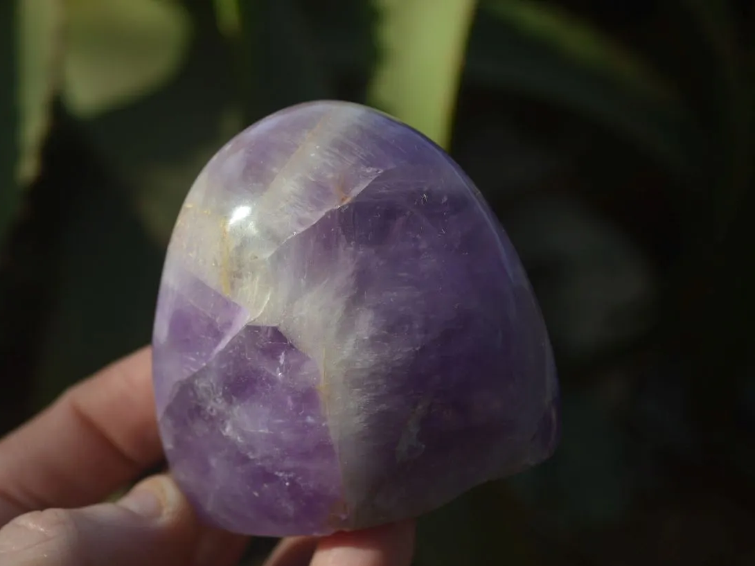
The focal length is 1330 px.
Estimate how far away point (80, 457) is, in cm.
28.7
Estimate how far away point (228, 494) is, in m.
0.246
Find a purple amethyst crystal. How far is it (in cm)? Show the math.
Location: (342, 329)
Endpoints: (308, 106), (372, 522)
Size in pixels = √((372 − 308)² + (522 − 106)²) = 421 px
Physical size ≈ 7.5 cm
Distance from the camera = focal length × physical size / size in pixels = 1330 × 7.5 / 421 = 23.7 cm
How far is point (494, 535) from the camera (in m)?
0.297
